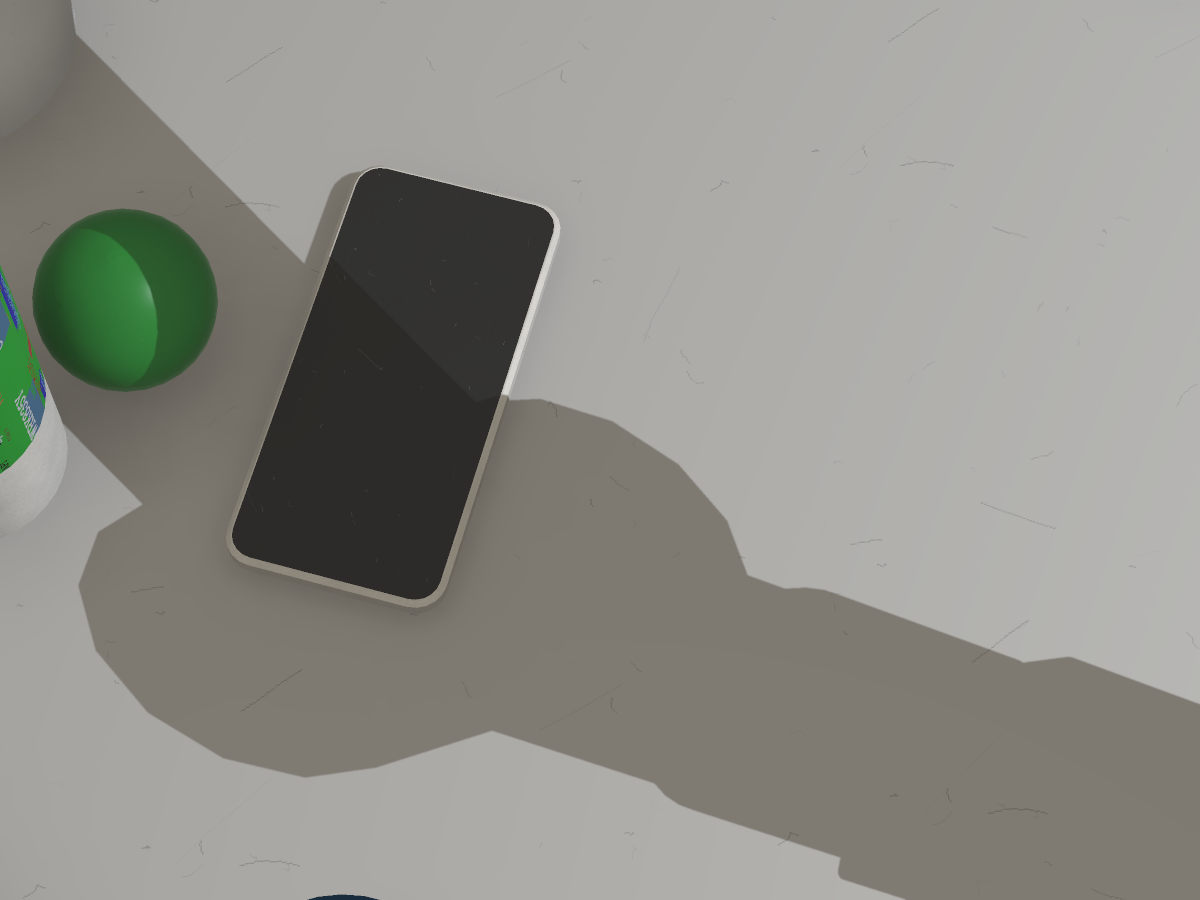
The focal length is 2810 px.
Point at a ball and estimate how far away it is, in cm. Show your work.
Pixel: (125, 300)
Edge pixels: (60, 234), (190, 365)
Span in pixels = √((190 - 60)² + (365 - 234)²) = 185 px
Real span ≈ 5.6 cm
Depth = focal length · real span / span in pixels = 2810 · 5.6 / 185 = 85.1 cm
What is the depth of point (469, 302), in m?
0.895
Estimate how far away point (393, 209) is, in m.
0.909
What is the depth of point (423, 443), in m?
0.875
